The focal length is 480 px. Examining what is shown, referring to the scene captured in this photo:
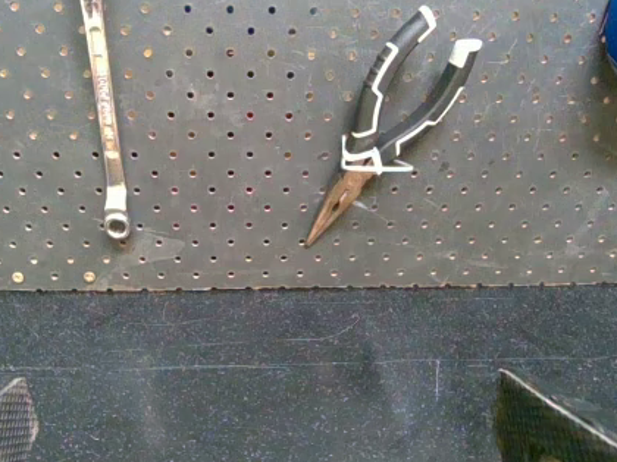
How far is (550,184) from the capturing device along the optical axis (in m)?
0.366

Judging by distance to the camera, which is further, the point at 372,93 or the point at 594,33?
the point at 594,33

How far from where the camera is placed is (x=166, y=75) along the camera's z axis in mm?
292

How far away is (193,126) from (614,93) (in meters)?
0.286

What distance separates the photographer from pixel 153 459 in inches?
9.25

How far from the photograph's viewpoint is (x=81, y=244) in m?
0.323

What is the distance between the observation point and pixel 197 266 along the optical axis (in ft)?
1.132

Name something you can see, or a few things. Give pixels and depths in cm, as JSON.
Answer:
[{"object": "wrench", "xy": [102, 94], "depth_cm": 28.4}]

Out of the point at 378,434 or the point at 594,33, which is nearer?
the point at 378,434

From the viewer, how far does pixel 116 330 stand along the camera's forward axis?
307 mm

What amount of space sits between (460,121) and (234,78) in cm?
15.6

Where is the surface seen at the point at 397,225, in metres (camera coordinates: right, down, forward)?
(0.064, -0.004, 0.359)

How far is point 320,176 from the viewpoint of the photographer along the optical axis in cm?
33.5

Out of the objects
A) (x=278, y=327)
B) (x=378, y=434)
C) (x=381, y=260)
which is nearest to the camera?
(x=378, y=434)

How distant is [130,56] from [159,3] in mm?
36

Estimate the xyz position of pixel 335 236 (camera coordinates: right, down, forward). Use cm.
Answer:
(1.9, 0.4, 35.4)

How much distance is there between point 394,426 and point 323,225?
0.459 ft

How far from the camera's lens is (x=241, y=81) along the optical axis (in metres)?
0.302
